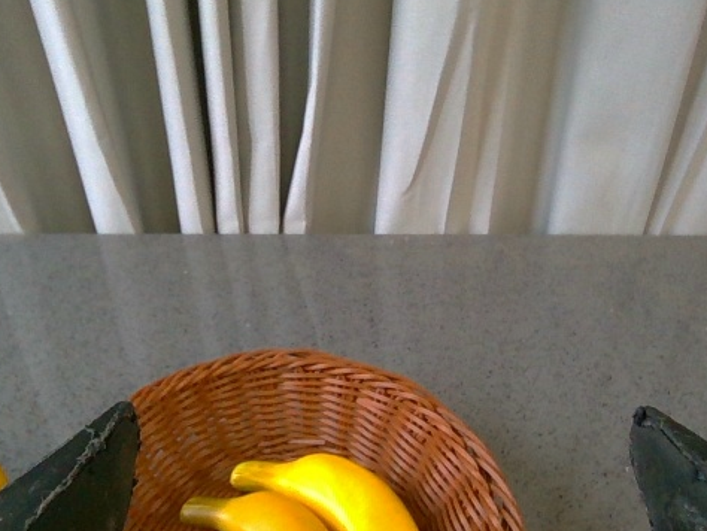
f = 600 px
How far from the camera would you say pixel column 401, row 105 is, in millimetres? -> 552 millimetres
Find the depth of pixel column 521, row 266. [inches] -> 23.4 inches
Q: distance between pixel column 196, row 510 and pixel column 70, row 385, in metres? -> 0.188 metres
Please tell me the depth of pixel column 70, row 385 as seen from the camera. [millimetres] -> 446 millimetres
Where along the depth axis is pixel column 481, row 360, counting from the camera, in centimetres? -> 47.3 centimetres
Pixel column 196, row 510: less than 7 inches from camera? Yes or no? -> no
